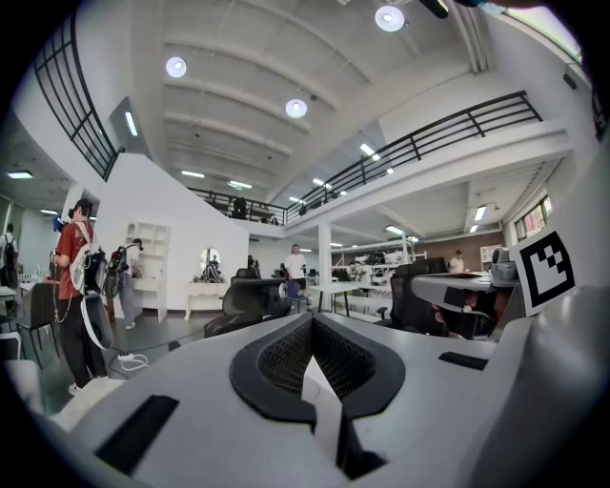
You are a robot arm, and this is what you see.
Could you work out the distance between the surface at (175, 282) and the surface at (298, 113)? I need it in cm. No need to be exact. 454 cm
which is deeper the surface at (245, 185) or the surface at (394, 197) The surface at (245, 185)
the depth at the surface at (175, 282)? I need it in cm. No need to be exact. 222 cm
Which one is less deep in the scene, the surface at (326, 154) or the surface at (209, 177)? The surface at (326, 154)
